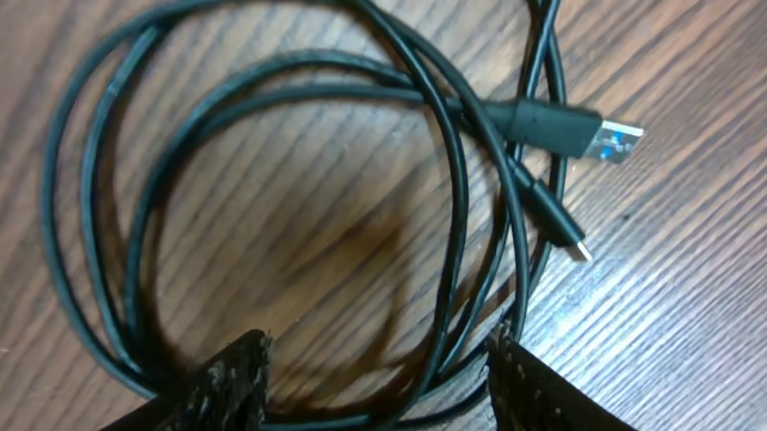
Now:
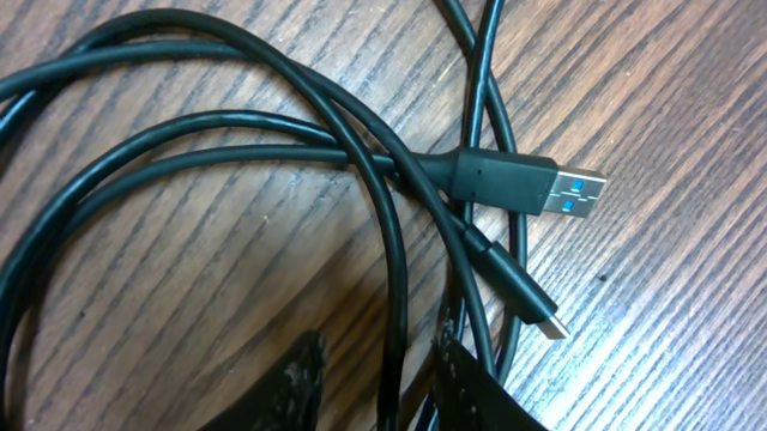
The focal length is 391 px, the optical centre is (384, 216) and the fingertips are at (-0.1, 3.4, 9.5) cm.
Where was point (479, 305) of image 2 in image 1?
[520, 230]
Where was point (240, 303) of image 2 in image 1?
[321, 216]
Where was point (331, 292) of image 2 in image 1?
[397, 212]
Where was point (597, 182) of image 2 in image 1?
[634, 135]
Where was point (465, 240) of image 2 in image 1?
[515, 176]
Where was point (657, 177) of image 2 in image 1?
[689, 132]
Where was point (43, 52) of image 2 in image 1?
out of view
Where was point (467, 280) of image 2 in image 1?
[513, 209]
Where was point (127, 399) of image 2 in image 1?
[231, 284]
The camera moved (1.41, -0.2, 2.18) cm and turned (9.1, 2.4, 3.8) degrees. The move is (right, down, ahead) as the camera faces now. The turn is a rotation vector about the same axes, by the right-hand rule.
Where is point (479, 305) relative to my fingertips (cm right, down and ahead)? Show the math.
Match in image 1: (520, 230)
Lens distortion: small
Without the rotation = (520, 230) rotated by (-9.1, -2.4, -3.8) degrees = (507, 284)
Shift in x = 507 - 479 = 28 px
Pixels from centre = 507 - 384 = 123 px
Depth = (focal length × move right - pixels from centre × move ahead) / shift = (391 × 1.41 - 123 × 2.18) / 28 = (551.31 - 268.14) / 28 = 283.17 / 28 = 10.1 cm
Right of the camera = (x - centre x) × depth / focal length = (479 - 384) × 10.1 / 391 = 2.5 cm
Down from the camera = (y - centre y) × depth / focal length = (305 - 216) × 10.1 / 391 = 2.3 cm
From the fingertips = (right, down, depth) - fingertips = (2.5, 2.3, 10.1) - (-0.1, 3.4, 9.5) = (2.6, -1.1, 0.6) cm
Between the fingers? maybe
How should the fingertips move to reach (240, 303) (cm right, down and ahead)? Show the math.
Match in image 1: (321, 216)
Lens distortion: small
Without the rotation = (321, 216) rotated by (-9.1, -2.4, -3.8) degrees = (305, 284)
Shift in x = 305 - 240 = 65 px
Pixels from centre = 305 - 384 = -79 px
Depth = (focal length × move right - pixels from centre × move ahead) / shift = (391 × 1.41 - (-79) × 2.18) / 65 = (551.31 - (-172.22)) / 65 = 723.53 / 65 = 11.1 cm
Right of the camera = (x - centre x) × depth / focal length = (240 - 384) × 11.1 / 391 = -4.1 cm
Down from the camera = (y - centre y) × depth / focal length = (303 - 216) × 11.1 / 391 = 2.5 cm
From the fingertips = (right, down, depth) - fingertips = (-4.1, 2.5, 11.1) - (-0.1, 3.4, 9.5) = (-4.0, -0.9, 1.6) cm
Between the fingers? no
